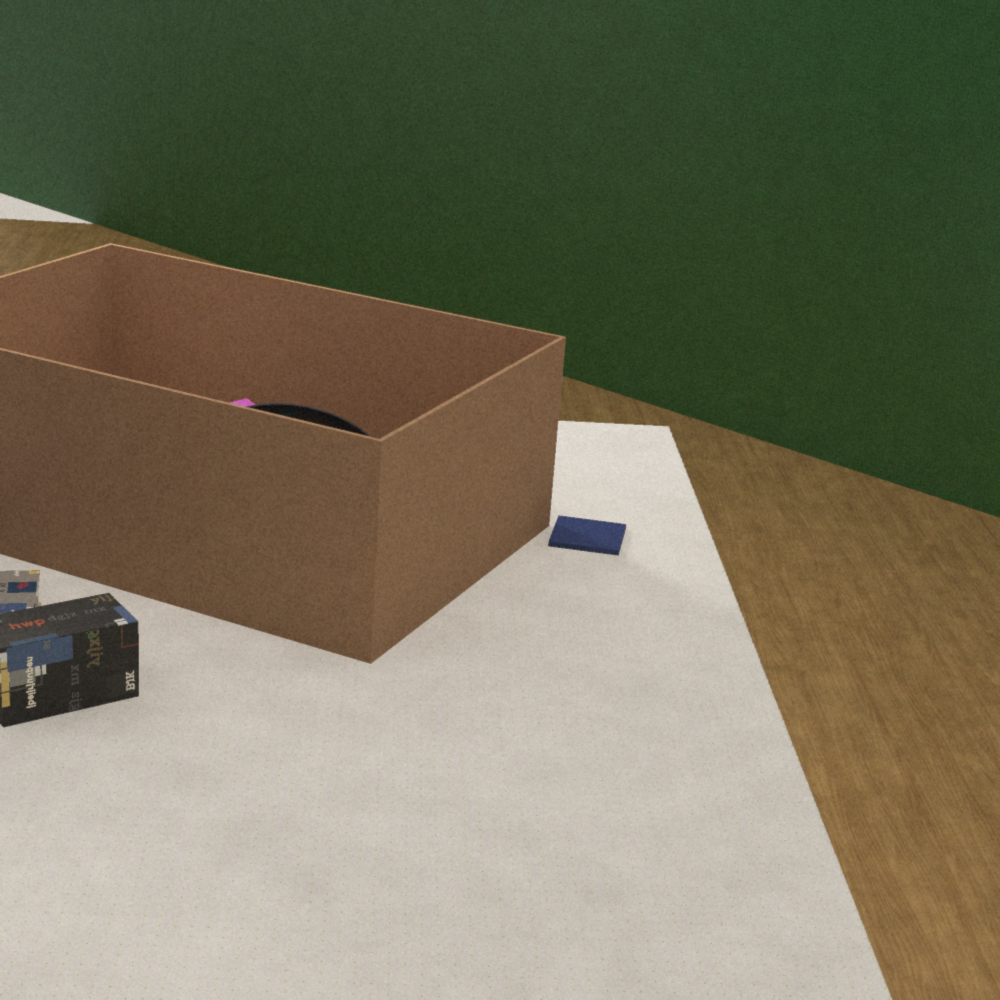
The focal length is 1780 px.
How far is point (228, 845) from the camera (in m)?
1.357
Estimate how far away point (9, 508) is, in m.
1.791
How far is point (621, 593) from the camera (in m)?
1.833
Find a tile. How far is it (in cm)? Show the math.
Location: (587, 535)
Endpoints: (553, 530), (622, 539)
Span in the image = √((622 − 553)² + (539 − 530)²) = 70 px
True span ≈ 7.6 cm
Depth = focal length × true span ÷ span in the image = 1780 × 7.6 ÷ 70 = 193.3 cm
